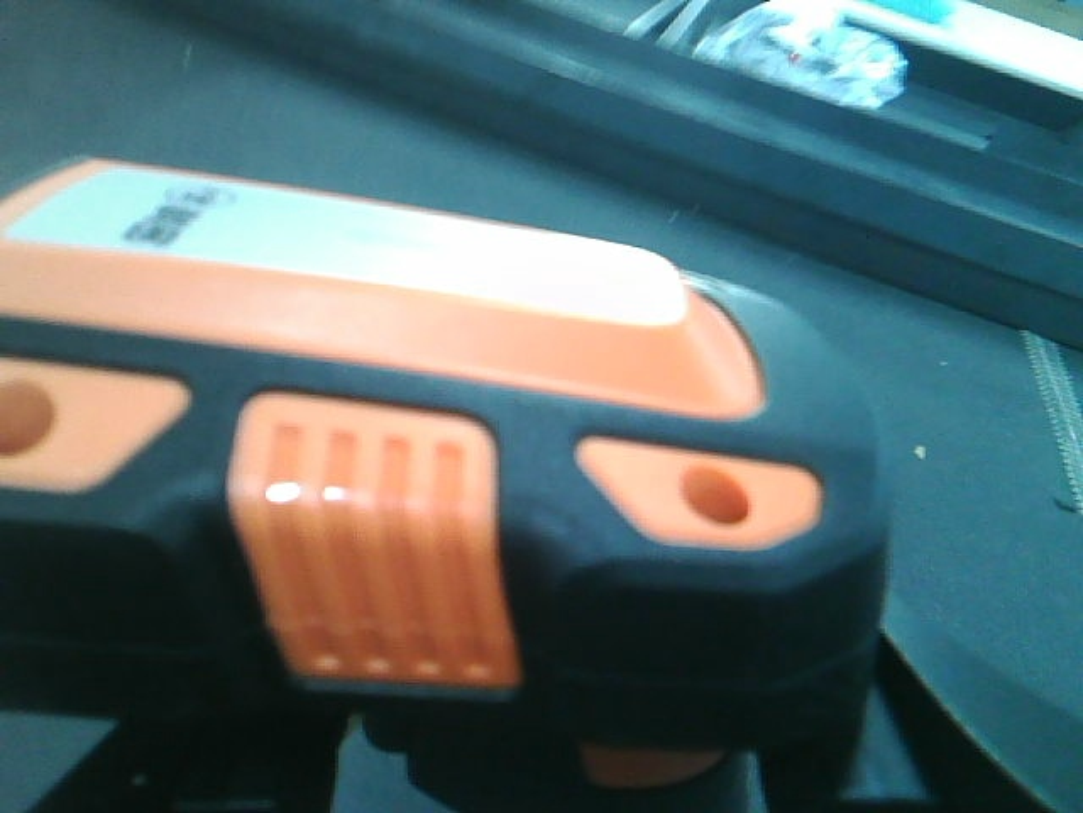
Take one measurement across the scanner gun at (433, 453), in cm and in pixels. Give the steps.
True size ≈ 5.0 cm
Edges: (398, 720), (466, 216)
Size in pixels = √((466 − 398)² + (720 − 216)²) = 509 px
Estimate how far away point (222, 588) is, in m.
0.060
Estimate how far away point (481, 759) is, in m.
0.098
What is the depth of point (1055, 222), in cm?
79.4
